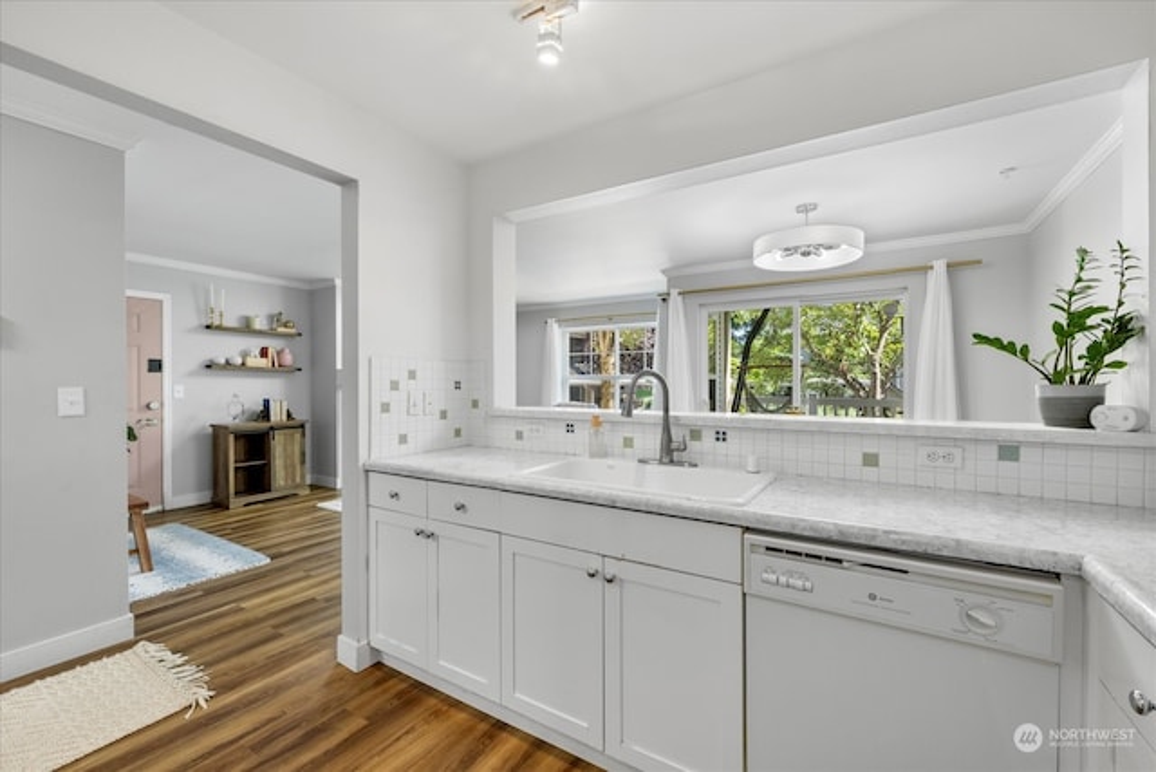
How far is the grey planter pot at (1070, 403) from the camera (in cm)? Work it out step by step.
Edge pixels: (1036, 401), (1104, 401)
Real span ~ 19.6 cm
Span in pixels = 1104 - 1036 = 68 px
Focal length ~ 500 px
Distance from the camera = focal length * real span / span in pixels = 500 * 19.6 / 68 = 144.1 cm
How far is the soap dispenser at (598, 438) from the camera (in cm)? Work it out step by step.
Edge pixels: (597, 414), (597, 458)
Real span ~ 18.9 cm
Span in pixels = 458 - 414 = 44 px
Distance from the camera = focal length * real span / span in pixels = 500 * 18.9 / 44 = 214.8 cm
